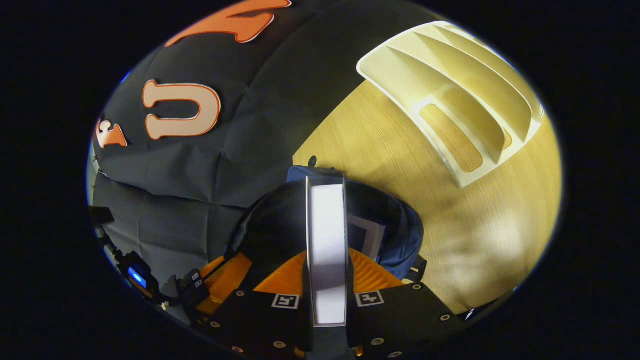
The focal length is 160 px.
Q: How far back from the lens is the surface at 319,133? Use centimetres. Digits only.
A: 53.0
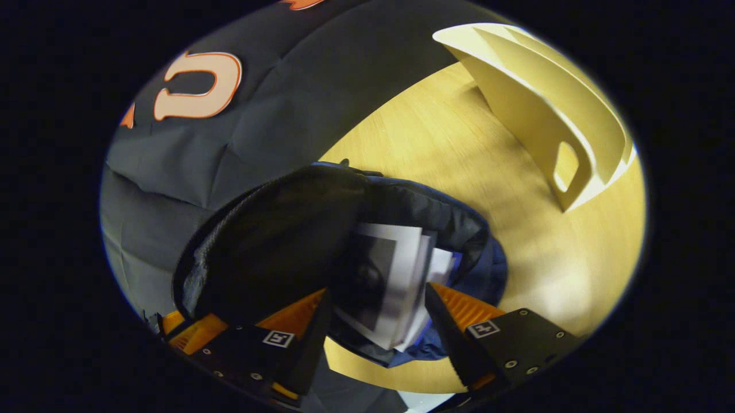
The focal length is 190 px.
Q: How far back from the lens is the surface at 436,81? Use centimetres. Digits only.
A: 28.4
